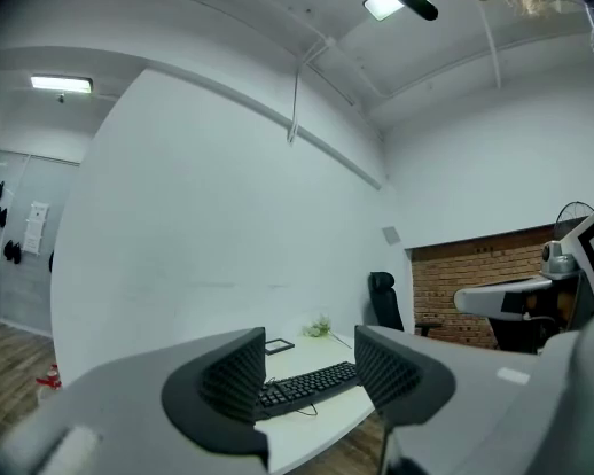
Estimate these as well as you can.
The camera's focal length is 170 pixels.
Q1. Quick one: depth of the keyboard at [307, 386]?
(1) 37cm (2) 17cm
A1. (1) 37cm

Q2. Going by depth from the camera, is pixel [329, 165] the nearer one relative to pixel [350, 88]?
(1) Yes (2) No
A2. (1) Yes

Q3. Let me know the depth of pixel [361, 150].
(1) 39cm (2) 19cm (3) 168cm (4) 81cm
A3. (3) 168cm

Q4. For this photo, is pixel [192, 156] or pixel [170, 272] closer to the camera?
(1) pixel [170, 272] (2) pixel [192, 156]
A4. (1) pixel [170, 272]

